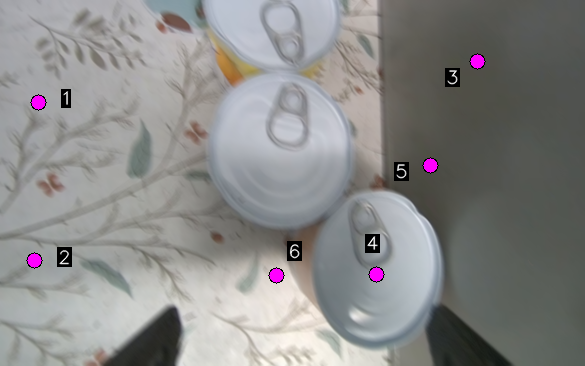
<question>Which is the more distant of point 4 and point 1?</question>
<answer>point 1</answer>
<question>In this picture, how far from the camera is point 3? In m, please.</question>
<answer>0.125</answer>
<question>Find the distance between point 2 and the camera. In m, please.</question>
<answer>0.154</answer>
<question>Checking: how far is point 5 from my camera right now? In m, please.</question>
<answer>0.157</answer>
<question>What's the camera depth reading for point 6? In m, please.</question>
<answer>0.181</answer>
